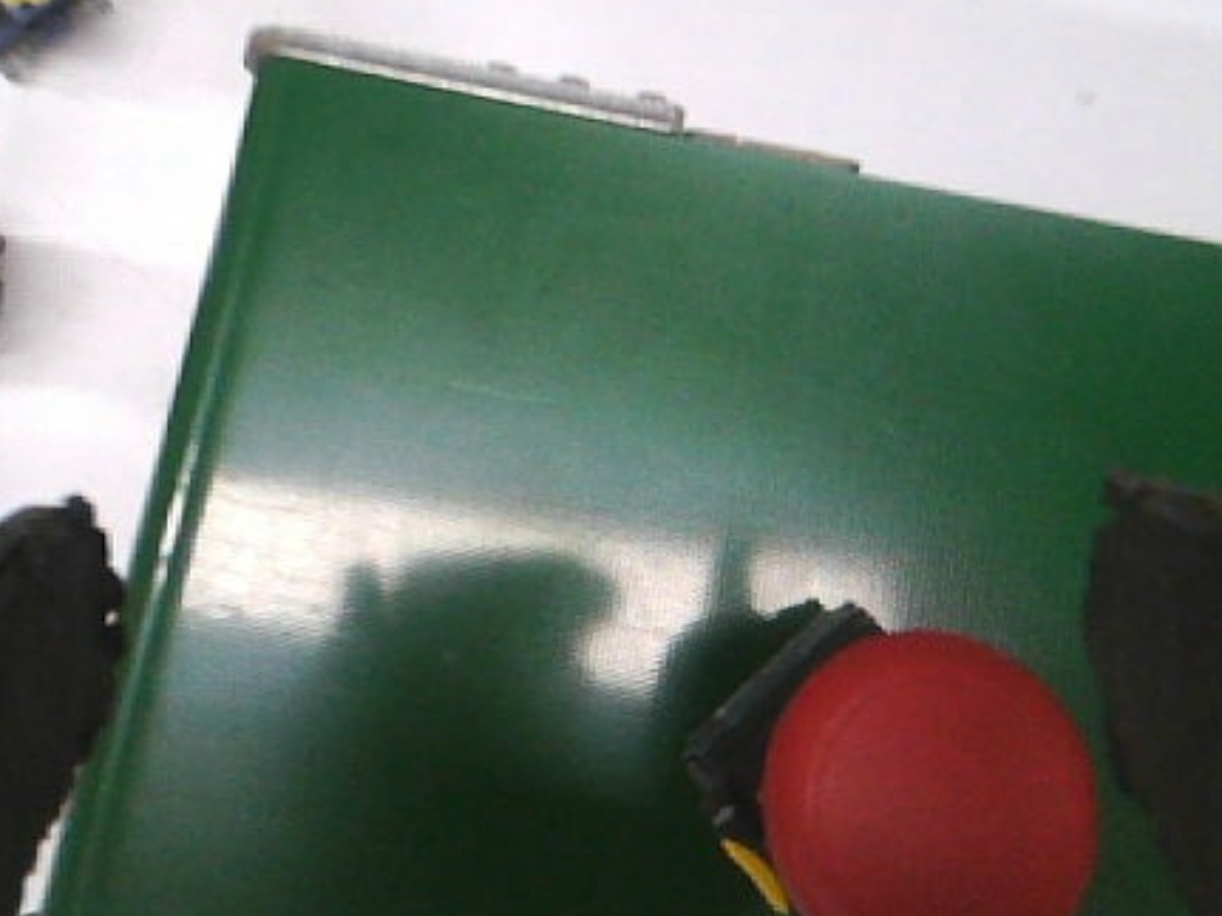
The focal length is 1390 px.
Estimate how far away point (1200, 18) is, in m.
0.334
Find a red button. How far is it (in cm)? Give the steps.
Location: (928, 784)
Edge pixels: (764, 809), (1095, 809)
Span in pixels = 1095 - 764 = 331 px
Real span ≈ 3.8 cm
Depth = focal length × real span / span in pixels = 1390 × 3.8 / 331 = 16.0 cm
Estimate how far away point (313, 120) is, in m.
0.246
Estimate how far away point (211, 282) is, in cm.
24.3
